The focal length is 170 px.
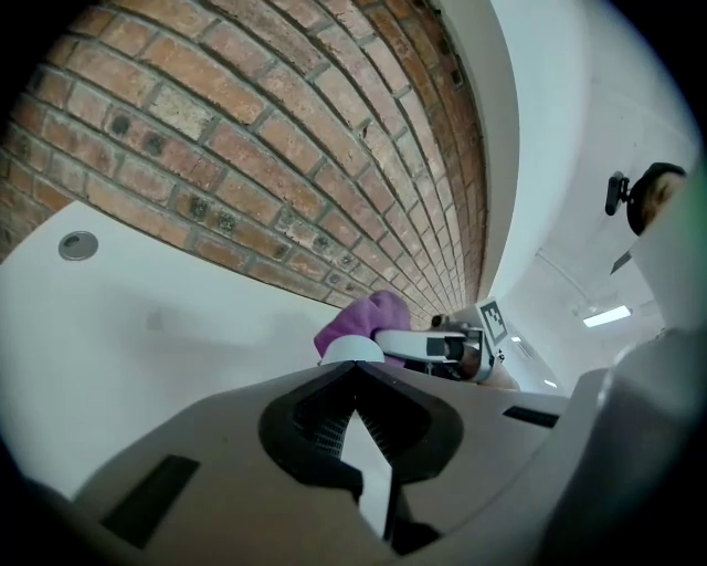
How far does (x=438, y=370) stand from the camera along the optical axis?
0.182 meters

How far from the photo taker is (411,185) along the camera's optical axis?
0.370m

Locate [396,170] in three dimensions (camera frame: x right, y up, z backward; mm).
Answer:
(100, 249, -327)

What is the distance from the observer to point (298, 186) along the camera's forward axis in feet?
0.887

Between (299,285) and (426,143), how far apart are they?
474 mm

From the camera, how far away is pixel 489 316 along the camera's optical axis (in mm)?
173

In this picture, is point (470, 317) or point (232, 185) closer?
point (470, 317)

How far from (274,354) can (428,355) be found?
10.18 inches

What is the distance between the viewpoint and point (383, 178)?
33.0 cm

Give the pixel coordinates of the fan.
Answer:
[352,348]

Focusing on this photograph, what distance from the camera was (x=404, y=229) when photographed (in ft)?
1.522

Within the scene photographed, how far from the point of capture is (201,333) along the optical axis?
194 mm

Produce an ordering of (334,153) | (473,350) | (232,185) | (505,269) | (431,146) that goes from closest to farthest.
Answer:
(473,350) < (232,185) < (334,153) < (431,146) < (505,269)

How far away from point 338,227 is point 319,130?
0.195 meters

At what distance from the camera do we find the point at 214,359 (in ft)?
0.618

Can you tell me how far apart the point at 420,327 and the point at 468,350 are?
1.240 meters

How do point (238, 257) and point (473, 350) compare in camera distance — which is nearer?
point (473, 350)

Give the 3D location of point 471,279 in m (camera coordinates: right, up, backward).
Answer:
(0.915, 0.018, -1.117)
